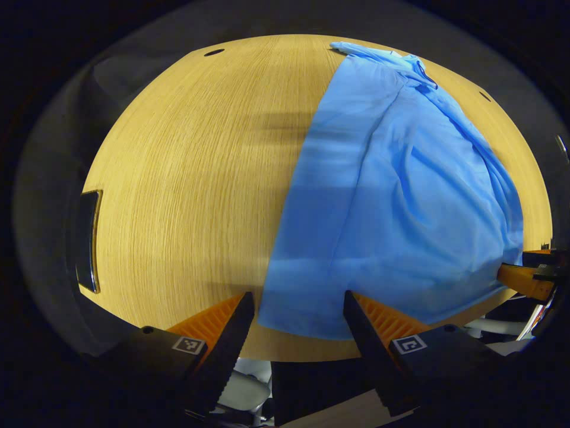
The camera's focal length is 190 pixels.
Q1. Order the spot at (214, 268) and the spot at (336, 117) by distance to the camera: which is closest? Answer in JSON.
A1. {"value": "spot at (214, 268)"}

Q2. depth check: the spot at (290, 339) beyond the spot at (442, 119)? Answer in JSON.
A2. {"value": false}

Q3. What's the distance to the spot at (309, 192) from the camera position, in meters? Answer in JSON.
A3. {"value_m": 0.161}

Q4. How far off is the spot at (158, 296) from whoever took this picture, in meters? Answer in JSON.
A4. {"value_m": 0.150}

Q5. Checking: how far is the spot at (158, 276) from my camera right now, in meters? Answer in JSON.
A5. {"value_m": 0.154}

